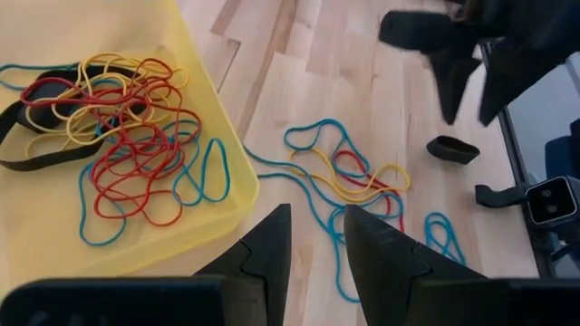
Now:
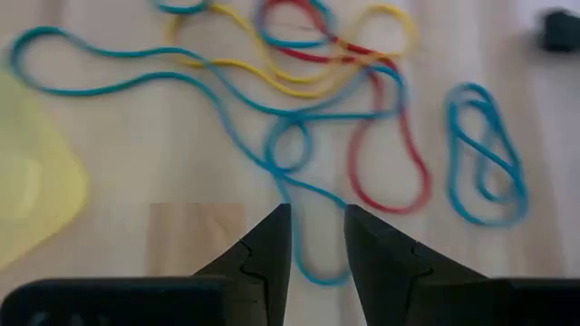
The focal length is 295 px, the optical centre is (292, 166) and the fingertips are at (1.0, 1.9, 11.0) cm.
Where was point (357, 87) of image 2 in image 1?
[378, 201]
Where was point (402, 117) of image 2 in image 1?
[400, 221]
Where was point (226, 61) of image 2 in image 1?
[316, 175]
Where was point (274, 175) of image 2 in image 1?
[332, 236]
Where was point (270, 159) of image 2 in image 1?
[331, 227]
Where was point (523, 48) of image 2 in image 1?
[467, 200]
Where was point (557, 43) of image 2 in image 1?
[482, 201]
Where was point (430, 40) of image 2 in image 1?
[417, 186]
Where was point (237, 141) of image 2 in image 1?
[316, 215]
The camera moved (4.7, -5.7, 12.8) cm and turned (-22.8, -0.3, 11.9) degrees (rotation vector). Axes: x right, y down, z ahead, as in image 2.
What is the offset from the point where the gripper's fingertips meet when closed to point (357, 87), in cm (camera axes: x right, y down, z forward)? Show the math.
Same point in image 1: (378, 201)
Lens distortion: small, but the point shifts too little to triangulate reliably
Depth ≈ 15.4 cm
Right of the camera = (x - centre x) · depth / focal length = (357 - 292) · 15.4 / 295 = 3.4 cm
Down from the camera = (y - centre y) · depth / focal length = (87 - 166) · 15.4 / 295 = -4.1 cm
From the fingertips = (right, down, depth) - fingertips = (3.4, -4.1, 15.4) - (1.0, 1.9, 11.0) = (2.4, -6.0, 4.4) cm
Between the fingers? no
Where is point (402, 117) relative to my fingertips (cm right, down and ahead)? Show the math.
Same point in image 1: (400, 221)
Lens distortion: small, but the point shifts too little to triangulate reliably
Depth ≈ 15.5 cm
Right of the camera = (x - centre x) · depth / focal length = (402 - 292) · 15.5 / 295 = 5.8 cm
Down from the camera = (y - centre y) · depth / focal length = (117 - 166) · 15.5 / 295 = -2.6 cm
From the fingertips = (right, down, depth) - fingertips = (5.8, -2.6, 15.5) - (1.0, 1.9, 11.0) = (4.8, -4.5, 4.5) cm
Between the fingers? no
